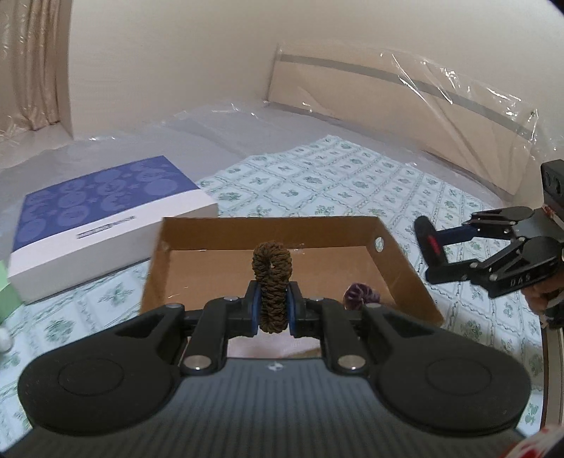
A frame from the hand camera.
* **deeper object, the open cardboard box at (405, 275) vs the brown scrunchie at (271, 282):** The open cardboard box
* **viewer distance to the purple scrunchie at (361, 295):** 302 millimeters
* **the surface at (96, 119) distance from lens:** 853 millimeters
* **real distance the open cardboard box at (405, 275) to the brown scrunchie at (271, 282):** 273 millimeters
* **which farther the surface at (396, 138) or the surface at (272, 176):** The surface at (396, 138)
